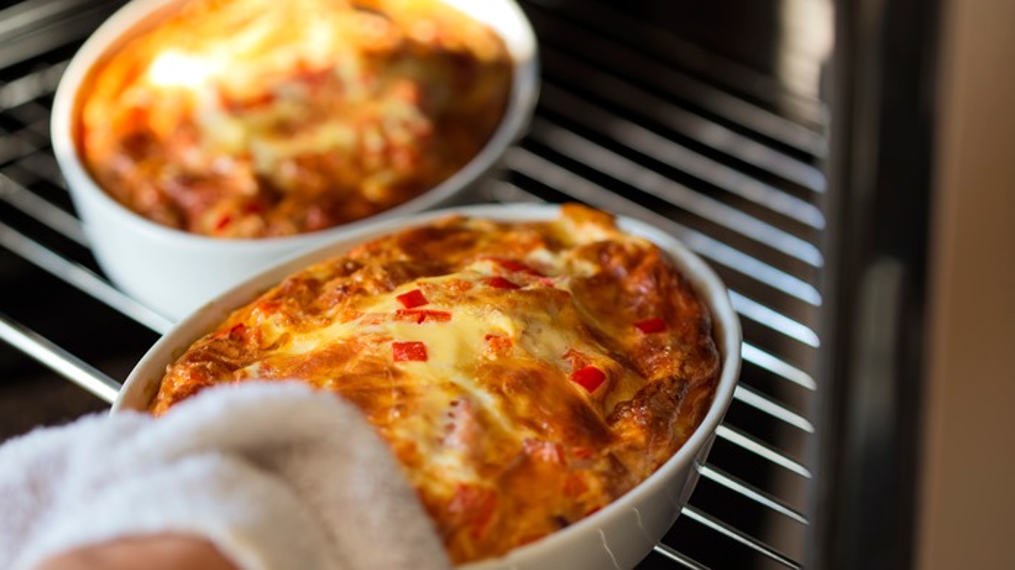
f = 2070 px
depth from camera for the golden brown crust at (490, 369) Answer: 60.0 cm
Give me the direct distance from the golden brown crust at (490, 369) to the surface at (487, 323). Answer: 2.1 cm
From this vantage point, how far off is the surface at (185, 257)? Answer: 75.7 cm
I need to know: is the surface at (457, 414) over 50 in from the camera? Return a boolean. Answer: false
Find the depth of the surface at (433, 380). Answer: 59.5 cm
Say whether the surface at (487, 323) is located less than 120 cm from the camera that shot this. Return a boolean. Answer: true
